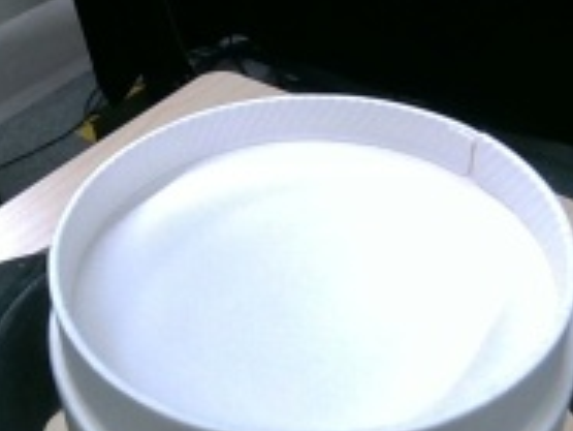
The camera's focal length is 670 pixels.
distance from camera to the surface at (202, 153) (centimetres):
10.3
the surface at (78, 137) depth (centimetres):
165.0
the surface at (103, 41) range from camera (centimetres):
141.6
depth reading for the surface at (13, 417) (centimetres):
8.0
